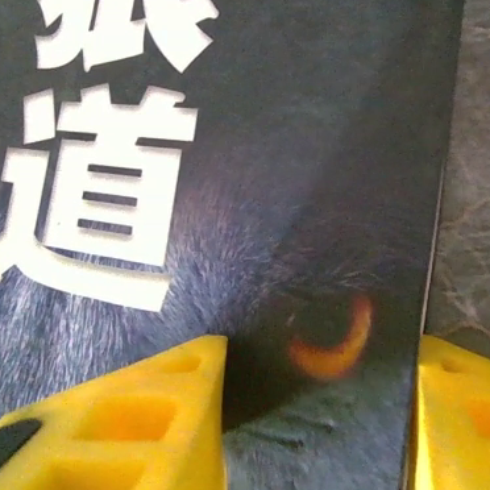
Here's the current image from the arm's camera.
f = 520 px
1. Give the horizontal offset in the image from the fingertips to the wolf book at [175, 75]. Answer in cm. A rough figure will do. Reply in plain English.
For the fingers to line up with the wolf book at [175, 75], the hand should shift 3 cm to the left.
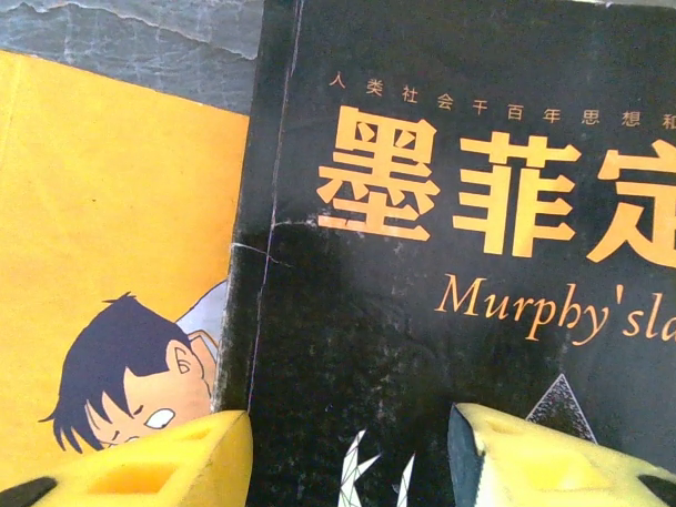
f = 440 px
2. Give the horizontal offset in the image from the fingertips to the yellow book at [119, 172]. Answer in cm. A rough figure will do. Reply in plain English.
For the fingers to line up with the yellow book at [119, 172], the hand should shift 5 cm to the left.
